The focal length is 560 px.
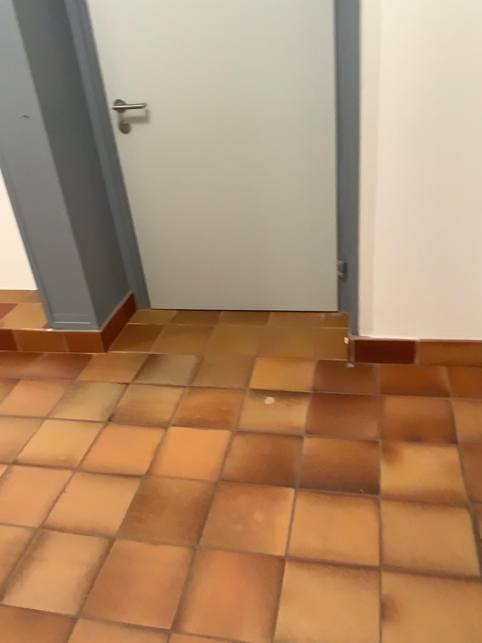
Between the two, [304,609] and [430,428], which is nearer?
[304,609]

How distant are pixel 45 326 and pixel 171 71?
1.28m

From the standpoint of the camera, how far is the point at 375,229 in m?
2.03

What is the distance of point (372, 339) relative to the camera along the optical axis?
2.28 m

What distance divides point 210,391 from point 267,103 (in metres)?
1.19

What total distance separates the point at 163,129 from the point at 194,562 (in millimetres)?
1734

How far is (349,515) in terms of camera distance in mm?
1652

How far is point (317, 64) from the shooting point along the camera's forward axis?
215cm

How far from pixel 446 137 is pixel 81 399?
1667mm

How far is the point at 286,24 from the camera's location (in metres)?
2.11

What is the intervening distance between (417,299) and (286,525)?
39.7 inches

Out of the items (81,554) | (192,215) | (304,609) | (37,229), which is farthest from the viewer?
(192,215)

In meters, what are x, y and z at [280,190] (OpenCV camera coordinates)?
(0.18, -0.58, 2.44)

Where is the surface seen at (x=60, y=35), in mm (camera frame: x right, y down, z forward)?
(-708, -1125, 2184)

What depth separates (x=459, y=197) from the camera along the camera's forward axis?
191cm

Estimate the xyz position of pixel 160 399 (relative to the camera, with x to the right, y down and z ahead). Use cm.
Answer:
(-32, 31, 223)

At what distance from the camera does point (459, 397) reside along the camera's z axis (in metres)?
2.07

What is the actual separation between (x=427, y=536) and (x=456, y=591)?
169 millimetres

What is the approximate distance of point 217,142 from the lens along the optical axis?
239 cm

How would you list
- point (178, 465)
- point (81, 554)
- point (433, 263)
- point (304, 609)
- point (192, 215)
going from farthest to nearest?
point (192, 215) → point (433, 263) → point (178, 465) → point (81, 554) → point (304, 609)

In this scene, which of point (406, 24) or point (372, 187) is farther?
point (372, 187)

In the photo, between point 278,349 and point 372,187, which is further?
point 278,349

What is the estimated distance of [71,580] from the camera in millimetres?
1550
